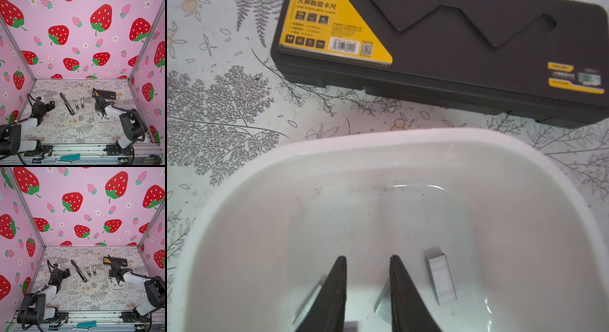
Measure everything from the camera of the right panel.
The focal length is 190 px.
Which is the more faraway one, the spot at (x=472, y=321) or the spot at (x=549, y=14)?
the spot at (x=549, y=14)
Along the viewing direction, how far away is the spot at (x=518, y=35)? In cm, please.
about 14.7 centimetres
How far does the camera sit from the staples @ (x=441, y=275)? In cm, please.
about 13.2 centimetres
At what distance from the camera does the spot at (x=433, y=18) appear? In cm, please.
about 13.9 centimetres
